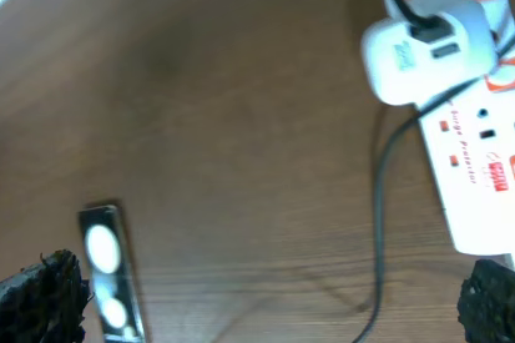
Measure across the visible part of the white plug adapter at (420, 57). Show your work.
True size ≈ 6.8 cm
Endpoints: (368, 73), (491, 37)
Size in the image = √((491 - 368)² + (73 - 37)²) = 128 px
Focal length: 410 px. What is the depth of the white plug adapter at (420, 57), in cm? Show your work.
Depth = focal length · true size / size in the image = 410 · 6.8 / 128 = 21.8 cm
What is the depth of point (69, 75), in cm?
48.3
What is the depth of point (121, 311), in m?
0.453
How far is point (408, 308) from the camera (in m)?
0.298
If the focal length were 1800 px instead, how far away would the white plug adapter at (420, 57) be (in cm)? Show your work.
Depth = focal length · true size / size in the image = 1800 · 6.8 / 128 = 95.6 cm
